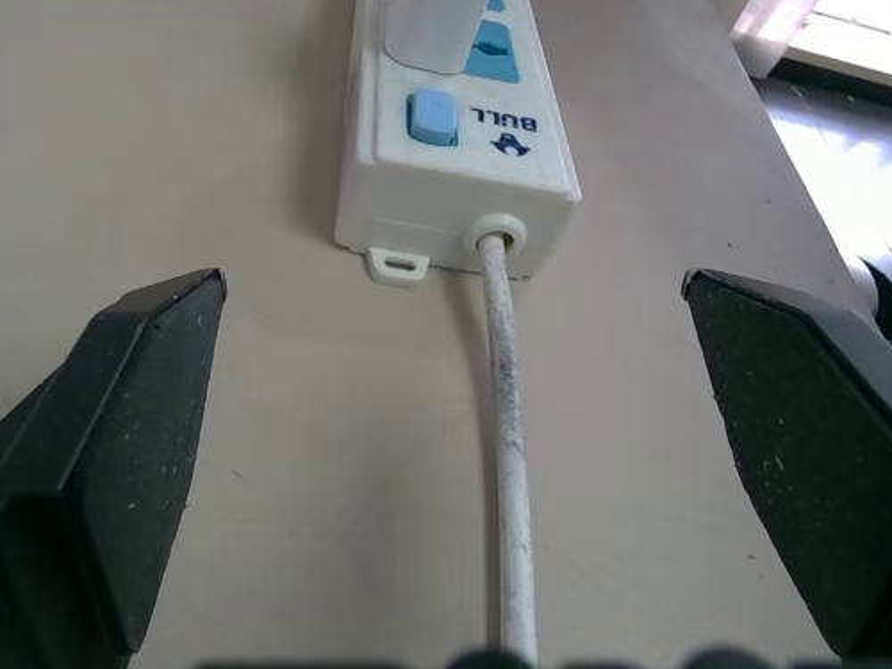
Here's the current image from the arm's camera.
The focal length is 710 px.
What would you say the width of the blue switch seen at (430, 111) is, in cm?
1.3
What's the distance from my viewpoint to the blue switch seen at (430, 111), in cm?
17.0
